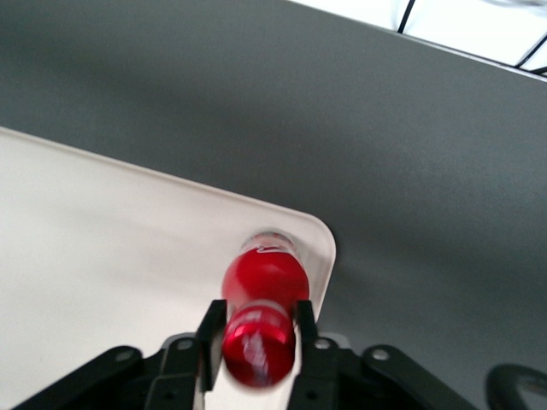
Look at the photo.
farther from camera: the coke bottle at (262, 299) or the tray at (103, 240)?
tray
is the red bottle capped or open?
Capped
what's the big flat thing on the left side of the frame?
It's a white tray with a rounded corner.
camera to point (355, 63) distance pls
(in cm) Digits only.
30.3
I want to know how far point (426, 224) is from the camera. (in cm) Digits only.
30.5
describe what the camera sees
A black gripper has its fingers on either side of a red bottle with a red cap, at the corner of a white tray on a grey surface.
